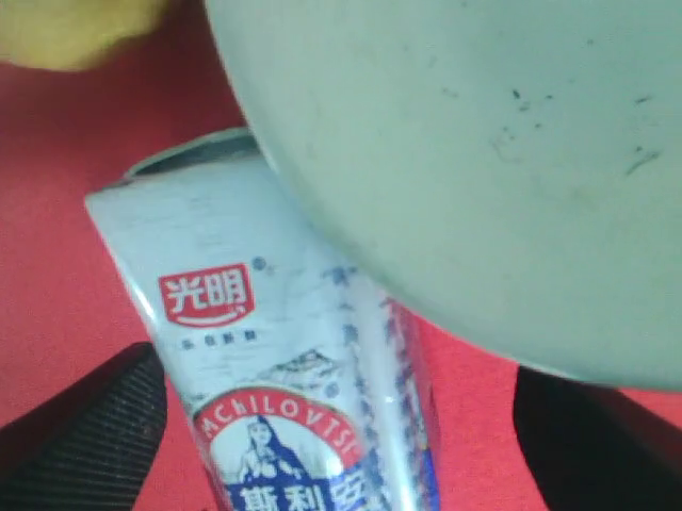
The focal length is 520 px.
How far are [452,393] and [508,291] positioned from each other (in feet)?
0.213

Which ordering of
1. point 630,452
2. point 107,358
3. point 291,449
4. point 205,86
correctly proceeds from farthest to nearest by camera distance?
1. point 107,358
2. point 205,86
3. point 291,449
4. point 630,452

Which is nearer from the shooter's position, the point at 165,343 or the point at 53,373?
the point at 165,343

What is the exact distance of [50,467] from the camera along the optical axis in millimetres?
71

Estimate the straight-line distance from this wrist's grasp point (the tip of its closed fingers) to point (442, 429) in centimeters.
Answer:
4.1

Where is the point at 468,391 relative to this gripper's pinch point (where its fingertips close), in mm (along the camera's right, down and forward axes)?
(33, 8, 19)

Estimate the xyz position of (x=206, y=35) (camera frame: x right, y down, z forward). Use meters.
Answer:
(-0.030, -0.044, 0.118)

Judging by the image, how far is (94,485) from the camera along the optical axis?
7.8 cm

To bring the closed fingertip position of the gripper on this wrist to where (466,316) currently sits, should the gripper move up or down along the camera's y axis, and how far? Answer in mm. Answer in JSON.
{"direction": "up", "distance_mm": 21}

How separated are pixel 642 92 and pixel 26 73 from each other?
0.137 meters

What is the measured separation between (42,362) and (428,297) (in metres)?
0.128

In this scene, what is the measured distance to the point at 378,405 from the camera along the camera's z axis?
9.6cm

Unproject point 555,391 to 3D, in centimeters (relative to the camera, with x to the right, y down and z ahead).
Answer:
(3.8, 2.8, 9.4)

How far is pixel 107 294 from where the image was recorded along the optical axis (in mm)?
145

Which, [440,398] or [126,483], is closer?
[126,483]

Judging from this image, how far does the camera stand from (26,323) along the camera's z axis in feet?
0.499

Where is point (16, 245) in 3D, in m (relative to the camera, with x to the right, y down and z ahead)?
(-0.087, 0.003, 0.144)

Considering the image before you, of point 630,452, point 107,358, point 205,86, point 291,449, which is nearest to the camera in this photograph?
point 630,452

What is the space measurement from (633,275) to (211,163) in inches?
2.78

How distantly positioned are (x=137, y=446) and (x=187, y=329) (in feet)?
0.074

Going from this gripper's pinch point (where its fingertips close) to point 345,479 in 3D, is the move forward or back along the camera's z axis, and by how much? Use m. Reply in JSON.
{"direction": "back", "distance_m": 0.021}

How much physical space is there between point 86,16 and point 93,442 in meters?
0.066

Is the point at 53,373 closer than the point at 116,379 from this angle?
No

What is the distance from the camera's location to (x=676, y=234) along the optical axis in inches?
3.50

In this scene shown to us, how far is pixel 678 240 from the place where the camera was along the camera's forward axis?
0.088 meters

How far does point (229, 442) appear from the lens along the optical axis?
99mm

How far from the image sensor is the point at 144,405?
96 mm
